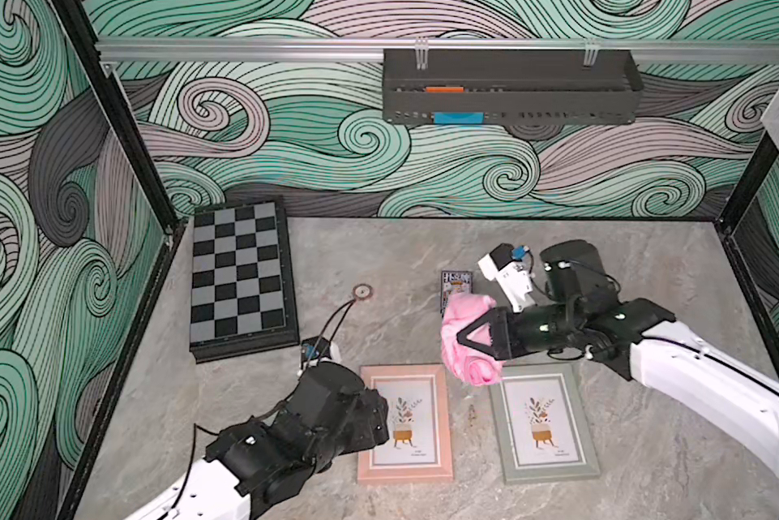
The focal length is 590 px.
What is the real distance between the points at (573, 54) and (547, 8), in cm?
8.3
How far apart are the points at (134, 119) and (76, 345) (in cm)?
42.1
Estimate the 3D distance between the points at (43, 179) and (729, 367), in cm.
93.2
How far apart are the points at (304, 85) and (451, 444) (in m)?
0.663
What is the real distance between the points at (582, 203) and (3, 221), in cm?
101.0
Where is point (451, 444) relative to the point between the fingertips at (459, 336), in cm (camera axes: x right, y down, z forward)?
-0.7, 17.6, 8.6
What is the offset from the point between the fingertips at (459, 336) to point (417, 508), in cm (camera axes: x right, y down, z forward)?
-5.9, 25.6, 4.2
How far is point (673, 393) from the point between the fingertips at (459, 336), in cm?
31.2
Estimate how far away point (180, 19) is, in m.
0.951
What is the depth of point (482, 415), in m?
0.956
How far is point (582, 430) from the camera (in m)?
0.921
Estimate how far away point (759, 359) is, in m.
1.028
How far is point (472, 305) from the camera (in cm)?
79.7
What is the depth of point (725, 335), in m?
1.060
